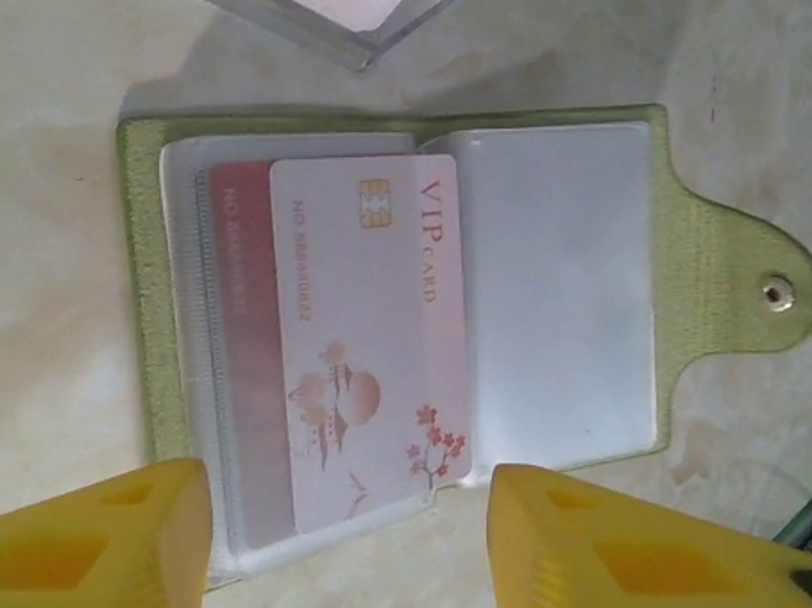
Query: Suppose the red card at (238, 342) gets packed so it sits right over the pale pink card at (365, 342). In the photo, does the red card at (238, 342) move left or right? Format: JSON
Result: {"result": "right"}
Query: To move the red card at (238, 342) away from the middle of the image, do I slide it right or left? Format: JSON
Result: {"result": "left"}
